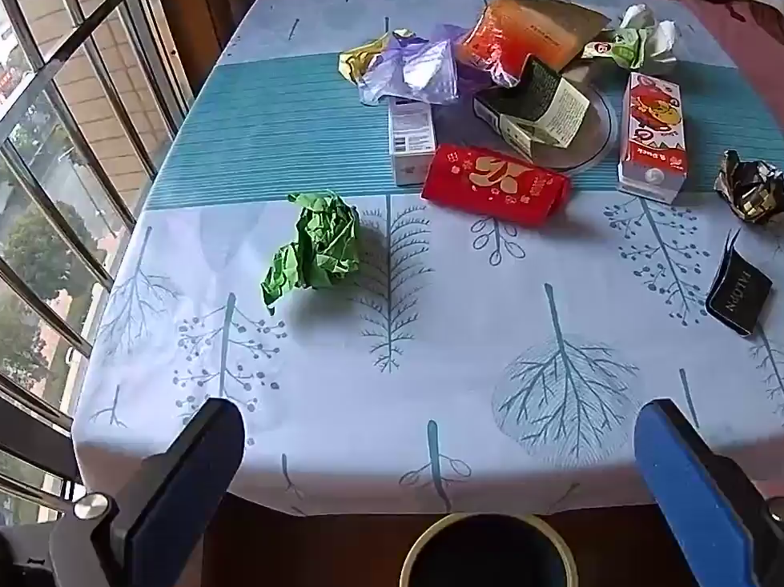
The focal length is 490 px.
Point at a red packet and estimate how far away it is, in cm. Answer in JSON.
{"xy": [493, 185], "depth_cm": 34.0}
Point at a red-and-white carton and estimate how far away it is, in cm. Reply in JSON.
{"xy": [655, 139], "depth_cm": 36.9}
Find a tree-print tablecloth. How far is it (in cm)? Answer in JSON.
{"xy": [516, 367], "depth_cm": 30.3}
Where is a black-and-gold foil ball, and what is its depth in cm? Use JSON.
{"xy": [755, 189], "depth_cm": 33.1}
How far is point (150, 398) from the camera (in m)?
0.288
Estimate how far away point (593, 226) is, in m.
0.366
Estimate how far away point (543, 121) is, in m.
0.405
